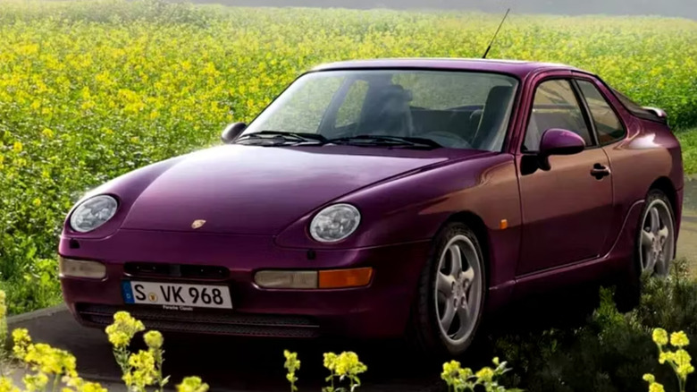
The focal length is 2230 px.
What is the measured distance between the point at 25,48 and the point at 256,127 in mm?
20193

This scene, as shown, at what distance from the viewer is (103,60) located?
110 ft

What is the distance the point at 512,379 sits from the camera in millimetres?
9384

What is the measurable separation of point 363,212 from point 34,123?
10.6 m

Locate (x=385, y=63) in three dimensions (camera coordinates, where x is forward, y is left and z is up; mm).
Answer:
(12238, -204, 729)

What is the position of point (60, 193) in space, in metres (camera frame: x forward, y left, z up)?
(15.99, 2.07, 0.02)

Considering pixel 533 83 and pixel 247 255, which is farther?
pixel 533 83

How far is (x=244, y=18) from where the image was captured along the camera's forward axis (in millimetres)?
72533

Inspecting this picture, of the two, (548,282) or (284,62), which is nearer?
(548,282)

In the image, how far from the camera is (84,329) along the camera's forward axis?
1130cm

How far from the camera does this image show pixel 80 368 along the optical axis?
9.96m

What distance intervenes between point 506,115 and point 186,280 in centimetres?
267

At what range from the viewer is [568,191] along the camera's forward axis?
38.6 ft

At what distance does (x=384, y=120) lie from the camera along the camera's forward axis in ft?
37.6

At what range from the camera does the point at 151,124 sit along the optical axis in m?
21.2

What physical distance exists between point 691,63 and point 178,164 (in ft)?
125

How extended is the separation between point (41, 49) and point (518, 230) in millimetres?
25933

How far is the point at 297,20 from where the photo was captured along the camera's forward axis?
73.2 meters

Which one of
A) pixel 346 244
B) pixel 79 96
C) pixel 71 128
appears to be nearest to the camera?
pixel 346 244

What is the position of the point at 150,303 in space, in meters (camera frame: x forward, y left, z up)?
(9.57, 0.85, -0.46)

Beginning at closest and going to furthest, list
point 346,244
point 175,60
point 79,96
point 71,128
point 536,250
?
point 346,244 < point 536,250 < point 71,128 < point 79,96 < point 175,60

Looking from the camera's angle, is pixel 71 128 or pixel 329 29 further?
pixel 329 29

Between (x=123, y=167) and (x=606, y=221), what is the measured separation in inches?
261
